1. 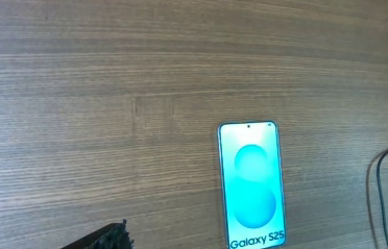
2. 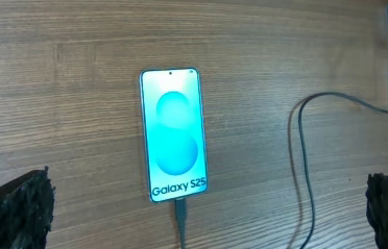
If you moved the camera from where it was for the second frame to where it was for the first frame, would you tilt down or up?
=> Up.
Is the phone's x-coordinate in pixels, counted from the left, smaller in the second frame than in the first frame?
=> Yes.
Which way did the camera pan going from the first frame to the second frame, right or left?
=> Right.
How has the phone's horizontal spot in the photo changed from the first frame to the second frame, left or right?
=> Left.
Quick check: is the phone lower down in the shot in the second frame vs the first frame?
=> No.
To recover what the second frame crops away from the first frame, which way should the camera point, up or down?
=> Up.
